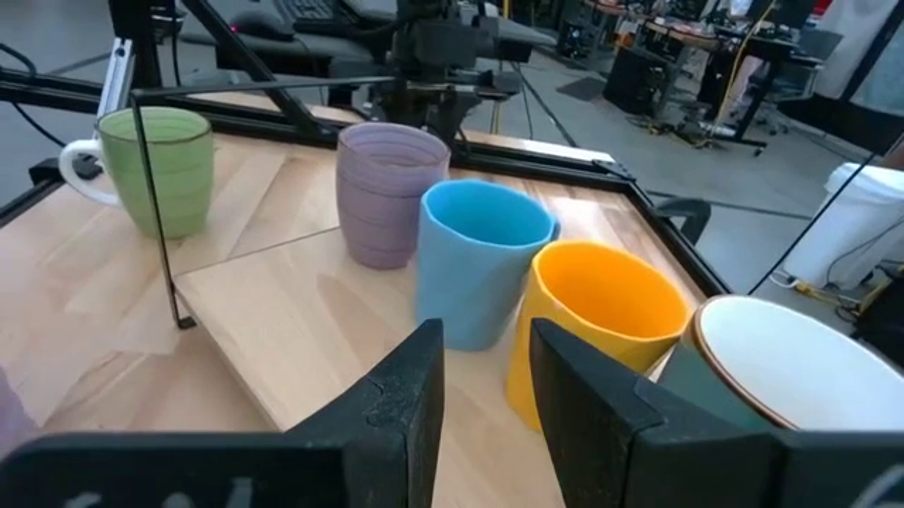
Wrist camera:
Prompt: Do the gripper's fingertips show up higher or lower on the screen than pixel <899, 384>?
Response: higher

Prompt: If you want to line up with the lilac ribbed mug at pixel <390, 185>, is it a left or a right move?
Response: left

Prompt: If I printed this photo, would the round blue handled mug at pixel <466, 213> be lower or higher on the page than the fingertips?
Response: higher

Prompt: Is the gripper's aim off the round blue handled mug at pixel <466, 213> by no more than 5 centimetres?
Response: yes

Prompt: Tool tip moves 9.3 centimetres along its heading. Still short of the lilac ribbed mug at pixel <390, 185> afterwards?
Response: yes

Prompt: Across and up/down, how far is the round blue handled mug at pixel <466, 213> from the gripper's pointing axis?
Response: 0.1 centimetres right / 3.2 centimetres down

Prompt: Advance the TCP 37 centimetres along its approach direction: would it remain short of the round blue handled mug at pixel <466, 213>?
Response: no

